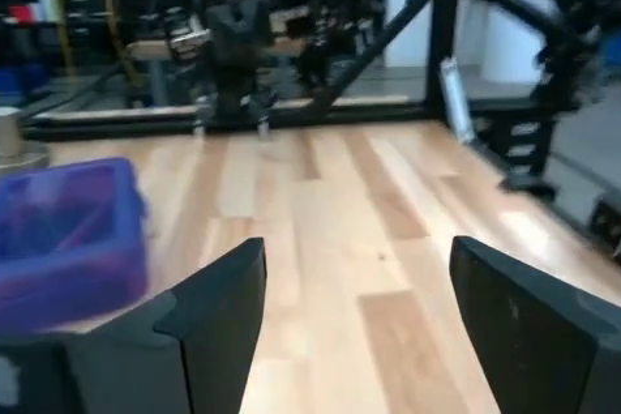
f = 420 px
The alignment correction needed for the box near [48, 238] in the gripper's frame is 28.1 cm to the left and 13.5 cm down.
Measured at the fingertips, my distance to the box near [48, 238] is 41.2 cm.
